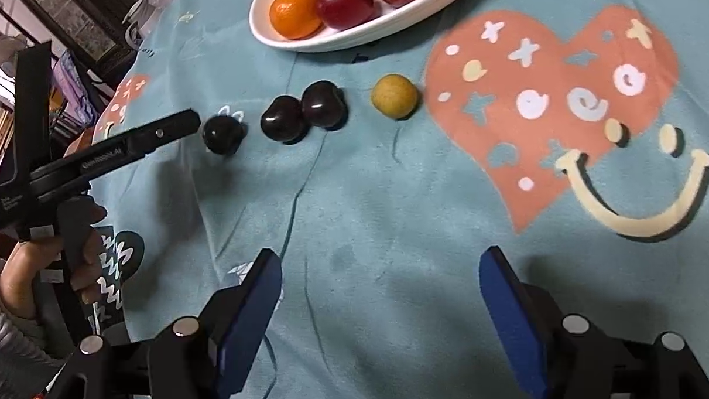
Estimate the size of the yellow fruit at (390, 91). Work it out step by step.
Physical size ≈ 2.7 cm
Opposite edges: (378, 81), (414, 112)
Size in pixels = √((414 − 378)² + (112 − 81)²) = 48 px
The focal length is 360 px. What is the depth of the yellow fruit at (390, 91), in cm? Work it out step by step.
Distance from the camera = focal length × physical size ÷ size in pixels = 360 × 2.7 ÷ 48 = 20.3 cm
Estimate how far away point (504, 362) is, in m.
0.126
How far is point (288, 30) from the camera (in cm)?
26.7
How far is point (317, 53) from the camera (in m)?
0.273
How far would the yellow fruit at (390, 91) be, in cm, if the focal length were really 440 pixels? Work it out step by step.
Distance from the camera = focal length × physical size ÷ size in pixels = 440 × 2.7 ÷ 48 = 24.8 cm
